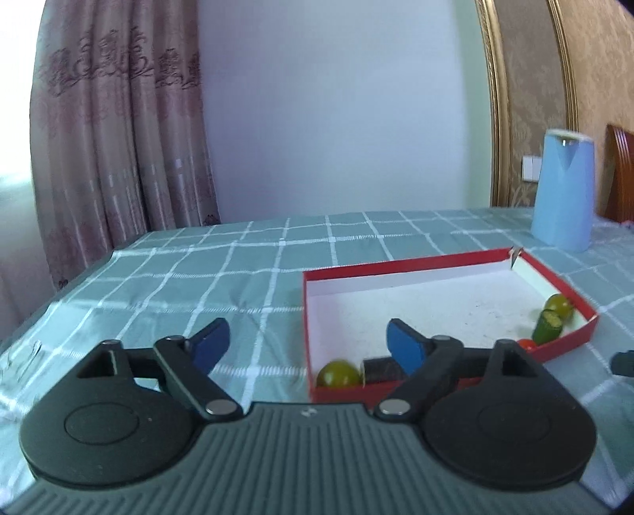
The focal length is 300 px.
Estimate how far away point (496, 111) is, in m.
0.797
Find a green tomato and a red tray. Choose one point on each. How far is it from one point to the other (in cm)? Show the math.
Green tomato: at (340, 373), depth ≈ 19.8 cm
Red tray: at (436, 262), depth ≈ 35.6 cm
Difference in the image plane ≈ 15.9 cm
Depth difference = 35.6 - 19.8 = 15.8 cm
Straight-line distance = sqrt(difference in the image plane^2 + depth difference^2) = sqrt(15.9^2 + 15.8^2) = 22.4 cm
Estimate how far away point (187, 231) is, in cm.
65.5
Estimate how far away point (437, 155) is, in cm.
102.0
